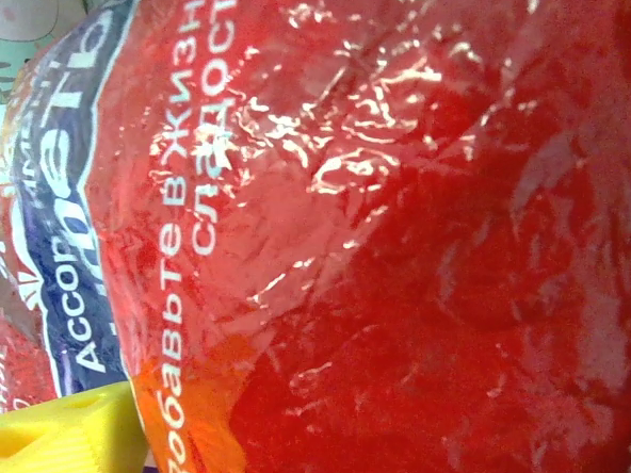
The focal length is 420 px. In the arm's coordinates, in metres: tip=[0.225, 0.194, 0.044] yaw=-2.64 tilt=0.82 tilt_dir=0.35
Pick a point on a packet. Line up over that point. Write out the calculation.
Packet: pixel (375, 207)
Going straight down, the gripper lands at: (347, 397)
Error right in the image ≈ 0.019 m
Error up in the image ≈ 0.050 m
Image right, in the arm's axes = (cos(yaw), sin(yaw)) = (cos(-2.64), sin(-2.64)) = (-0.877, -0.481)
Image up, in the arm's axes = (-sin(yaw), cos(yaw)) = (0.481, -0.877)
Move = error right · image right + error up · image up = 0.019 · (-0.877, -0.481) + 0.050 · (0.481, -0.877) = (0.007, -0.053) m
Goal = tip + move = (0.225, 0.194) + (0.007, -0.053) = (0.232, 0.141) m
Distance to move = √(0.007² + (-0.053)²) = 0.053 m
Already lined up (within 0.02 m)? 0.053 ≥ 0.02, so no
